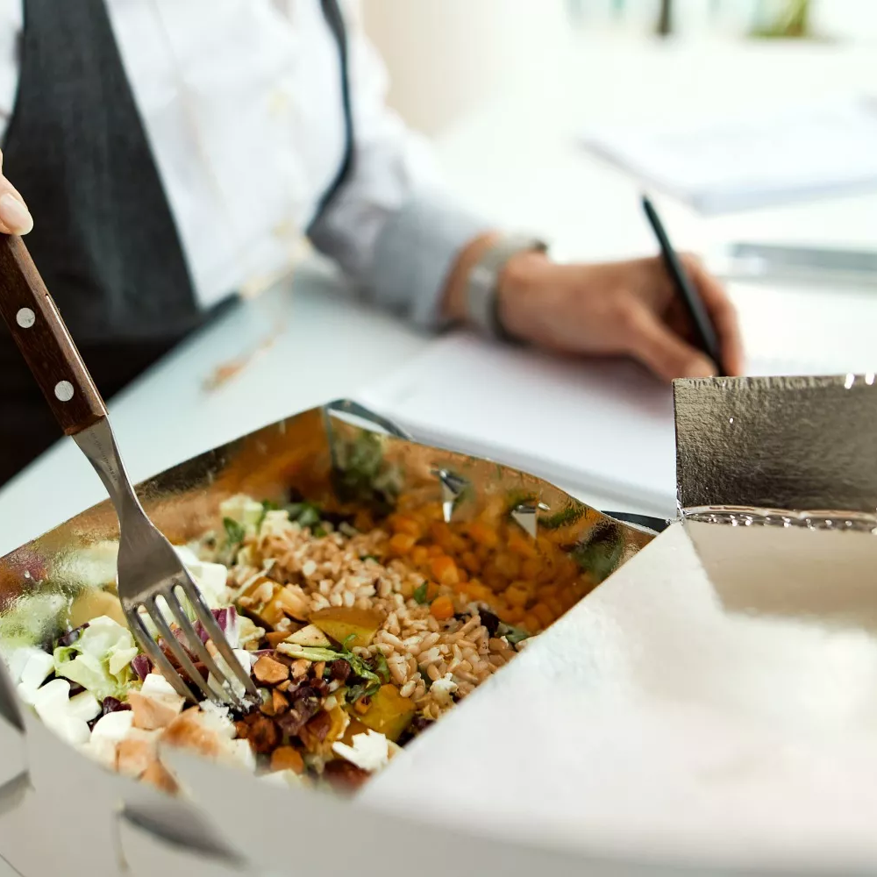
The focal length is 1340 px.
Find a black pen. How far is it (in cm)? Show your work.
Position in the image: (686, 291)
Edges: (643, 195), (724, 375)
Size in the image = √((724 − 643)² + (375 − 195)²) = 197 px
Physical size ≈ 9.3 cm
Depth = focal length × physical size ÷ size in the image = 1340 × 9.3 ÷ 197 = 63.3 cm
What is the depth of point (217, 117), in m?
0.703
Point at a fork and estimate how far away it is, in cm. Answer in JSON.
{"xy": [98, 443], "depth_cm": 44.9}
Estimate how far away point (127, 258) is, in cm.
67.2
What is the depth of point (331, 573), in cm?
48.1
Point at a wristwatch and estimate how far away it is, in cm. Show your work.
Position in the image: (491, 281)
Edges: (477, 326), (515, 234)
Size in the image = √((515 − 477)² + (326 − 234)²) = 100 px
Physical size ≈ 5.3 cm
Depth = focal length × physical size ÷ size in the image = 1340 × 5.3 ÷ 100 = 71.0 cm
